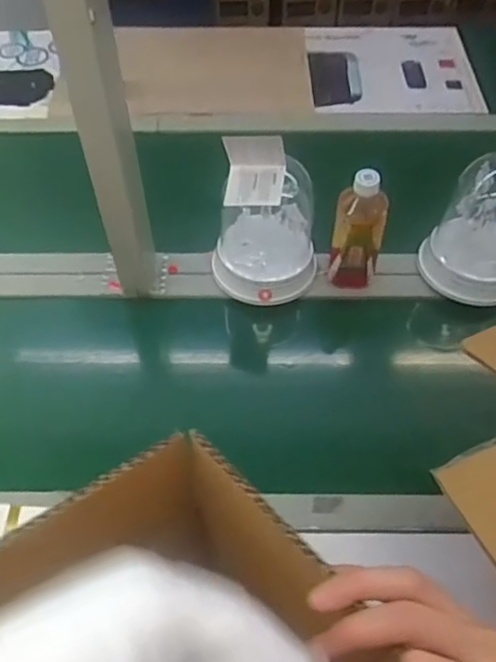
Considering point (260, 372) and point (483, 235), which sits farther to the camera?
point (260, 372)

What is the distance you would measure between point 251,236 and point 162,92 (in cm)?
45.9

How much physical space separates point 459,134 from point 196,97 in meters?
0.538

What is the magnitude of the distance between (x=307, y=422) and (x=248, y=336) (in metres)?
0.190

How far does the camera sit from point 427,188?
0.900 metres

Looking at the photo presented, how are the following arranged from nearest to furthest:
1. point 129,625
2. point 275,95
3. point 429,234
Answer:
point 129,625 → point 429,234 → point 275,95

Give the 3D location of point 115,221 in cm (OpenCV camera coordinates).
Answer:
(-16.6, -13.6, 75.6)

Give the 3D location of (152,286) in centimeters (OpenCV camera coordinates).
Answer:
(-14.0, -6.4, 88.1)

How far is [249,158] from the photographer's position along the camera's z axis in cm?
75.9

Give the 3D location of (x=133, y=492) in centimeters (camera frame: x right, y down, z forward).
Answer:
(-6.4, 9.1, 32.9)

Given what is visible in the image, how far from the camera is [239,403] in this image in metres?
1.059

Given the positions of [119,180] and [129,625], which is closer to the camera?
[129,625]

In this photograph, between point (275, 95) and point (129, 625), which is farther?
point (275, 95)

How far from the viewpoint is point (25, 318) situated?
4.567 feet

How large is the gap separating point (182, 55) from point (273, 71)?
18.0cm

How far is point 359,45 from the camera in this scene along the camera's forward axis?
124.7 centimetres

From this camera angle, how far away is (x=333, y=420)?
3.448ft

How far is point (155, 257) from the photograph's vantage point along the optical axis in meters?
0.903

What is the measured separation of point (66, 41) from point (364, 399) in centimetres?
70.6

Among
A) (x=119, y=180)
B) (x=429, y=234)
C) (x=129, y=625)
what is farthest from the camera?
(x=429, y=234)

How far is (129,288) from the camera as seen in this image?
2.804 feet

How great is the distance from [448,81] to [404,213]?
0.426 meters

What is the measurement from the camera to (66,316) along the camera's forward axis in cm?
140.3
